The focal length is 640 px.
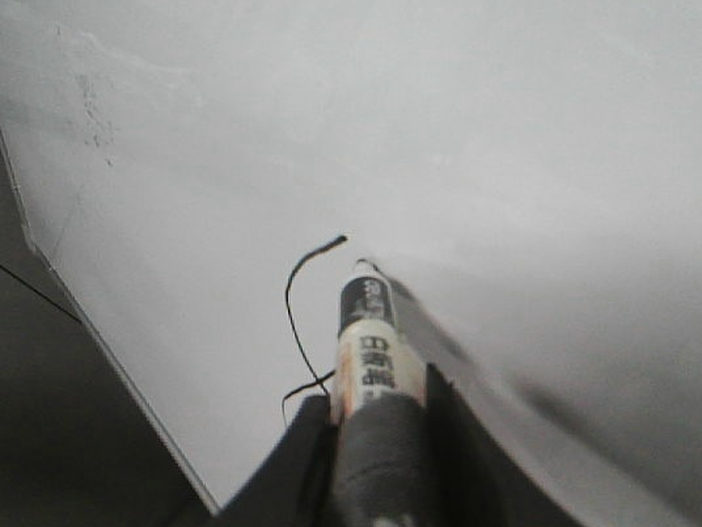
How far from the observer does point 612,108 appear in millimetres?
124

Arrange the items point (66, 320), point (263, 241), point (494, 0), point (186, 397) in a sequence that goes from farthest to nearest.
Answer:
1. point (66, 320)
2. point (186, 397)
3. point (263, 241)
4. point (494, 0)

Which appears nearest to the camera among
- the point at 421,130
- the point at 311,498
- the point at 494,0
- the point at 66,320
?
the point at 311,498

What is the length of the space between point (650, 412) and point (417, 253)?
0.07 metres

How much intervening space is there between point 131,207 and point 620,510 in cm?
31.8

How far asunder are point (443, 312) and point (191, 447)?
1.118 ft

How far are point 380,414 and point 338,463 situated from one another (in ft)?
0.05

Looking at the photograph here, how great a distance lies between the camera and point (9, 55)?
0.49 meters

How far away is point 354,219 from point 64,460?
0.99 m

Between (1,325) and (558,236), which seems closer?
(558,236)

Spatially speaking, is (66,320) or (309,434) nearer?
(309,434)

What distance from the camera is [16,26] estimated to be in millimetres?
444

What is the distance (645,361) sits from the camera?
13.6 centimetres

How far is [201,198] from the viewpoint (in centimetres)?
30.2

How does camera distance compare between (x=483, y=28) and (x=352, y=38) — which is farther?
(x=352, y=38)

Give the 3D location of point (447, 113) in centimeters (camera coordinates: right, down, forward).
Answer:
(2.4, -3.7, 16.0)

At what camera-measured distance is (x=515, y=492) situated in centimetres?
7.6

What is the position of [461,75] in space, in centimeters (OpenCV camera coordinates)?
(2.6, -4.5, 15.3)

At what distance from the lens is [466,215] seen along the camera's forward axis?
16.6 cm

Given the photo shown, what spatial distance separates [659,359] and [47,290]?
88.9cm

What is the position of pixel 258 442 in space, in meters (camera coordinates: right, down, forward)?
(-0.050, 0.097, 0.353)

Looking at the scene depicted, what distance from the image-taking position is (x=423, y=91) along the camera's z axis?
16.5 cm

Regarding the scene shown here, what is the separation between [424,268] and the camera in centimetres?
18.7
